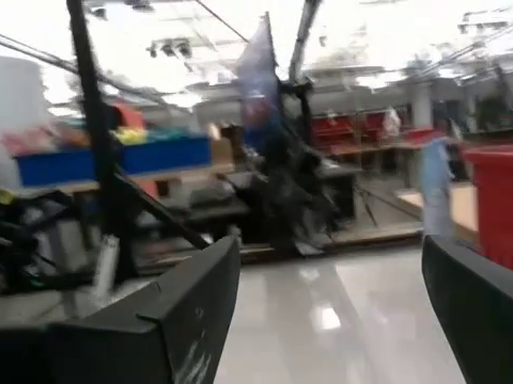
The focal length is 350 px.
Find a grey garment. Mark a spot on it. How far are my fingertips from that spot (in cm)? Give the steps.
Where the fingertips would meet: at (331, 252), depth ≈ 10.9 cm
Grey garment: at (438, 225), depth ≈ 71.2 cm
Ahead = object depth - fingertip depth = 71.2 - 10.9 = 60.3 cm
Right of the fingertips ≈ 28.0 cm
Down from the fingertips ≈ 4.8 cm
Total distance = √(ahead² + right² + down²) = √(60.3² + 28.0² + 4.8²) = 66.7 cm
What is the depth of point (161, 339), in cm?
6.3
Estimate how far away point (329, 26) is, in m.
4.88
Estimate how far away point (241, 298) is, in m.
0.63
